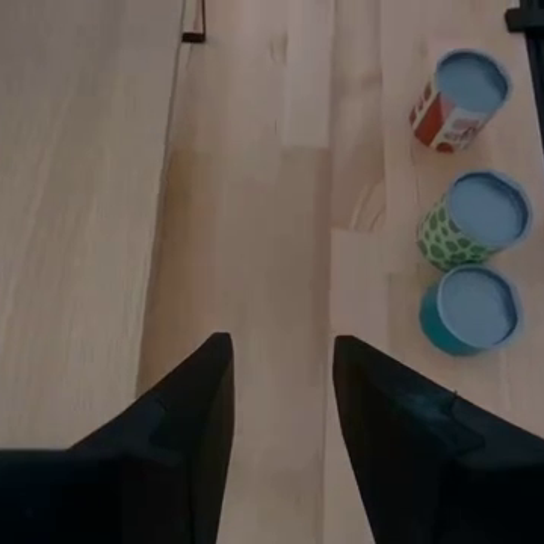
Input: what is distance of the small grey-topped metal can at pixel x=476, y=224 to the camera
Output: 35.5 cm
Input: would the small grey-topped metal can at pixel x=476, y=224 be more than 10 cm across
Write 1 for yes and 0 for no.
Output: 0
